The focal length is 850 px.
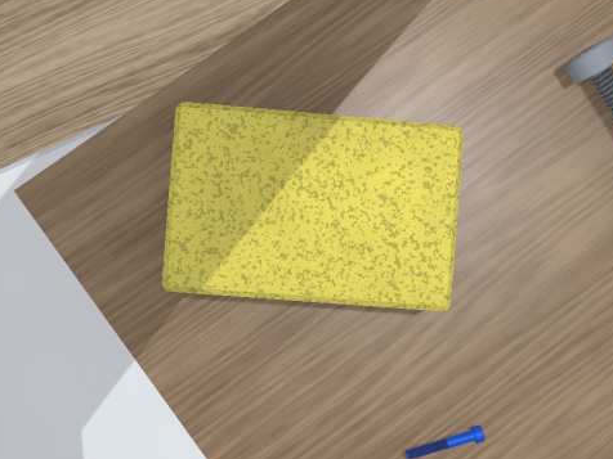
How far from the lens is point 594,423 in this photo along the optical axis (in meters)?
0.320

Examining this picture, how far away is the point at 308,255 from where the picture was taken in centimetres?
28.6

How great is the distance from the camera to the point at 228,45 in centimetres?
31.0

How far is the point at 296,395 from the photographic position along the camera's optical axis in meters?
0.311

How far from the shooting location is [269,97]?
311 millimetres

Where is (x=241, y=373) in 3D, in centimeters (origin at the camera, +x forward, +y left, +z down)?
(30.9, 2.4, 5.2)

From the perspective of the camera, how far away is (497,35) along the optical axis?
31.8cm

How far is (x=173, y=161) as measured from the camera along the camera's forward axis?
0.931ft

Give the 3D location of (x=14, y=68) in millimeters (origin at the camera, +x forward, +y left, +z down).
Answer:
(1060, 364, -201)

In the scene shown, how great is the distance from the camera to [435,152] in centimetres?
29.0

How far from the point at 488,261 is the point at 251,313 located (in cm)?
8.9
